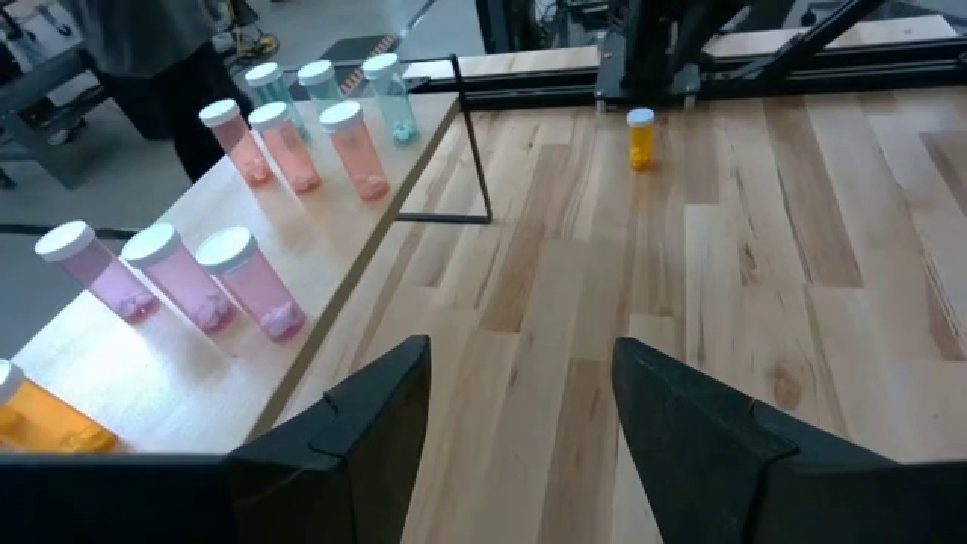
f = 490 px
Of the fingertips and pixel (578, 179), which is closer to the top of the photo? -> Pixel (578, 179) is nearer the top of the photo than the fingertips.
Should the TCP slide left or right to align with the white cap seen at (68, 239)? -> left
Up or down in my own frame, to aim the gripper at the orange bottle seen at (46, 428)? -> Move the gripper down.
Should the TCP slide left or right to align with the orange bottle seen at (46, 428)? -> left
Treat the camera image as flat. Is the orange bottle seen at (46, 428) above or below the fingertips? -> In the camera image, the orange bottle seen at (46, 428) is below the fingertips.
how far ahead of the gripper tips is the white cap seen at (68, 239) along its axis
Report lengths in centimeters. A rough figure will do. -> I'd say 15 centimeters.
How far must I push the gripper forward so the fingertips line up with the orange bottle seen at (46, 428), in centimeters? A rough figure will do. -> About 8 centimeters.
